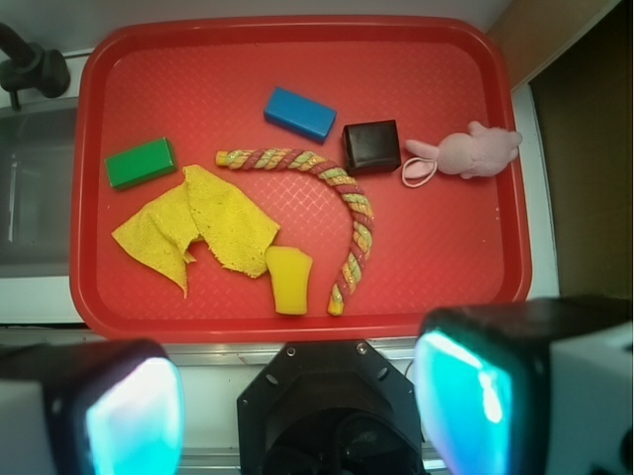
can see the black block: yes
